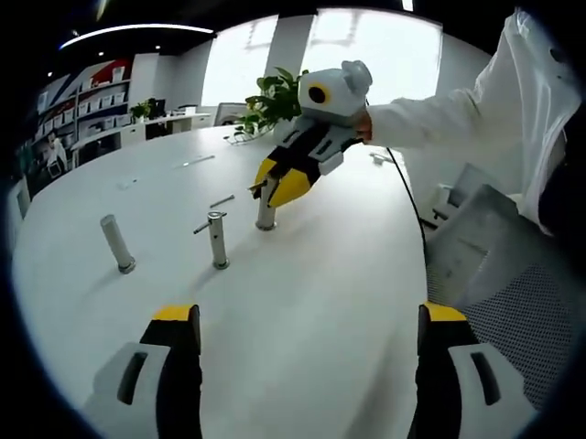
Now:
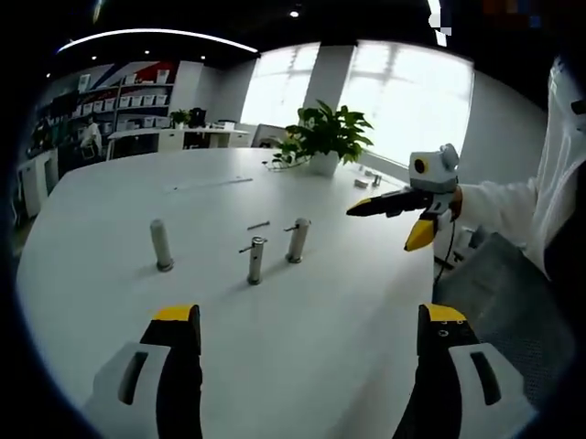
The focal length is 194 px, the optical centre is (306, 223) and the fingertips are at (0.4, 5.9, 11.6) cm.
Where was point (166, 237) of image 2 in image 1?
[119, 233]
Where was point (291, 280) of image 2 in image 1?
[264, 254]
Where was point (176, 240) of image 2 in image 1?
[135, 236]
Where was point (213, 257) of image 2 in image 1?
[175, 245]
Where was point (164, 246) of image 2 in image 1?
[120, 244]
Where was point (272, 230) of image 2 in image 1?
[237, 203]
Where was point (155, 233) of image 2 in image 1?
[108, 232]
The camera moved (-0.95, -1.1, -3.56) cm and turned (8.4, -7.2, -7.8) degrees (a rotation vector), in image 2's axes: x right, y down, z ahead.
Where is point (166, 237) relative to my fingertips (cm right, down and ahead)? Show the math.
Match in image 1: (119, 233)
Lens distortion: too large to triangulate
Estimated depth ≈ 18.9 cm
Right of the camera ≈ -16.9 cm
Down from the camera ≈ 1.7 cm
From the fingertips = (right, down, depth) - fingertips = (-16.9, 1.7, 18.9) - (0.4, 5.9, 11.6) = (-17.3, -4.2, 7.3) cm
Would closing now pinch that exact spot? no
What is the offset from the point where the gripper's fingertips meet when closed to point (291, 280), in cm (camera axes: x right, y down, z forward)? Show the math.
Match in image 1: (264, 254)
Lens distortion: small
Corrected for the turn = (264, 254) rotated by (-8.4, 7.2, 7.8) degrees = (282, 279)
Parallax in x = 282 - 291 = -9 px, too small to triangulate
Estimated depth ≈ 25.3 cm
Right of the camera ≈ -1.9 cm
Down from the camera ≈ 7.6 cm
From the fingertips = (right, down, depth) - fingertips = (-1.9, 7.6, 25.3) - (0.4, 5.9, 11.6) = (-2.3, 1.7, 13.7) cm
Would closing now pinch that exact spot? no
